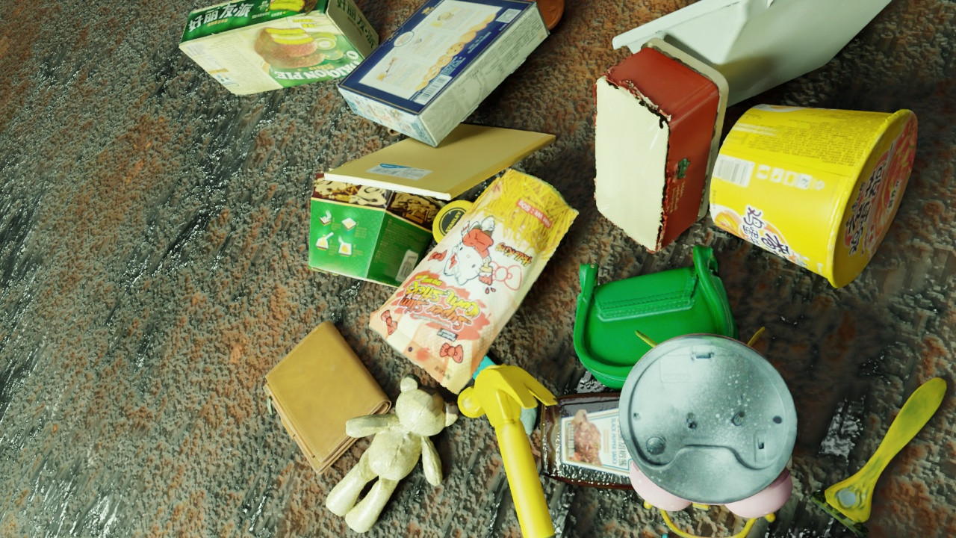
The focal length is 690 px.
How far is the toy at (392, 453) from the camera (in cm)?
65.2
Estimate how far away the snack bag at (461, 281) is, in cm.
65.7
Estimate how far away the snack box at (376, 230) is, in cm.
73.1
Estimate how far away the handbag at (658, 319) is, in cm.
58.7
